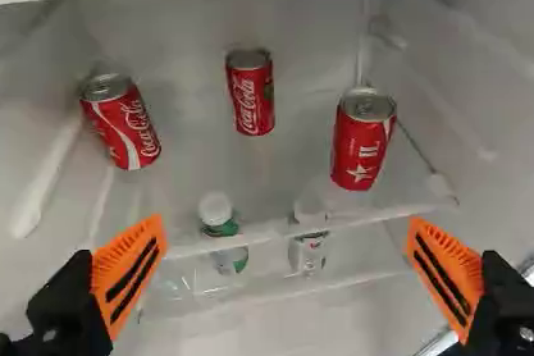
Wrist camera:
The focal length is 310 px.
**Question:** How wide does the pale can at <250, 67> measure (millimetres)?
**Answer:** 54 mm

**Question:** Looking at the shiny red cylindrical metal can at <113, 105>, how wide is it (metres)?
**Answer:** 0.056 m

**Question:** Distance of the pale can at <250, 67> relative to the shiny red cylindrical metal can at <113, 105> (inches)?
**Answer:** 5.9 in

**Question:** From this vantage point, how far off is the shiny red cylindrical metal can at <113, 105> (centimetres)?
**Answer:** 31.4 cm

